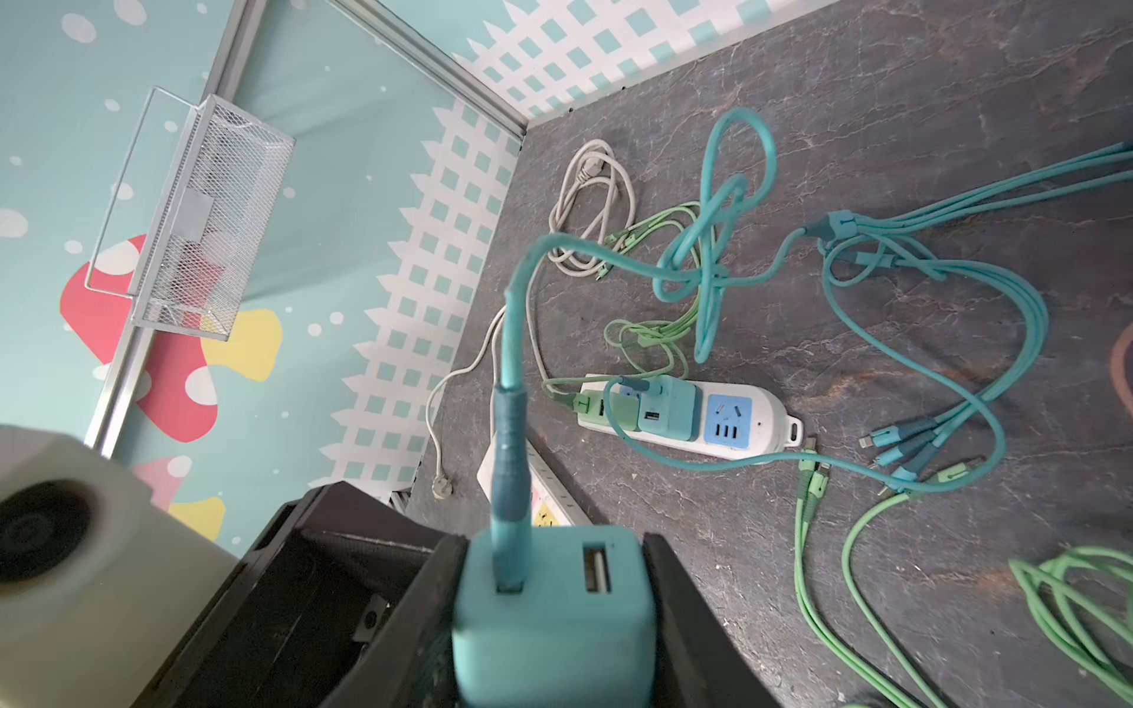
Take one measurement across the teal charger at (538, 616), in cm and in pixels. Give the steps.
Actual size ~ 3.5 cm
Edges: (454, 616), (655, 616)
Size in pixels = 655 - 454 = 201 px
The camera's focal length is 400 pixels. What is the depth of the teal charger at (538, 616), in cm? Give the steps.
Depth = focal length * actual size / size in pixels = 400 * 3.5 / 201 = 7.0 cm
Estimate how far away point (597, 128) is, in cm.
56.3
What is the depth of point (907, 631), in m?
0.22
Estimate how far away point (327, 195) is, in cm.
64.2
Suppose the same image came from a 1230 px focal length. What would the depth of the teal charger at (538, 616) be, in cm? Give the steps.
Depth = focal length * actual size / size in pixels = 1230 * 3.5 / 201 = 21.4 cm
